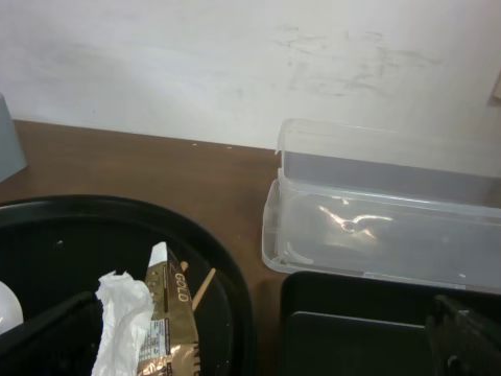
the gold-brown wrapper at pixel x=168, y=356 offset left or right of the jaws - 59mm to the left
side shift to align with the white napkin at pixel x=122, y=292 - 91mm to the left
the shallow black tray at pixel x=46, y=243 offset from gripper (L/R) - 227mm to the left
the gold-brown wrapper at pixel x=168, y=356 vertical offset from gripper line, end-effector frame - 115mm down
